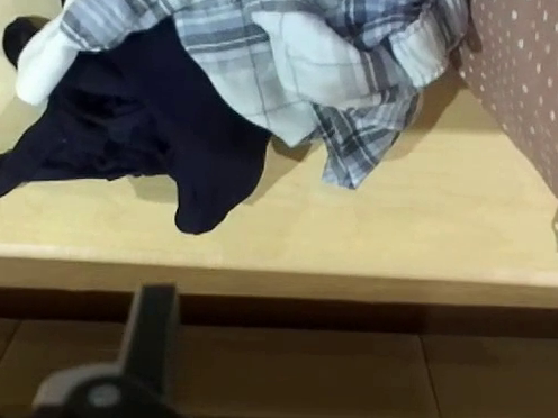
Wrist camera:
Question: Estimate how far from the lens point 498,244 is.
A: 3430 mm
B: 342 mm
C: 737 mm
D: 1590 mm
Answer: C

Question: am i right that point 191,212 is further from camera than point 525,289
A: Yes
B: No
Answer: B

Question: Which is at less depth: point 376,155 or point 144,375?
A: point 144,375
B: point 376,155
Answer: A

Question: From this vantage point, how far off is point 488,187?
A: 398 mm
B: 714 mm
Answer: B

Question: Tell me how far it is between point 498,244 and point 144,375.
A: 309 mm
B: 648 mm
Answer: B

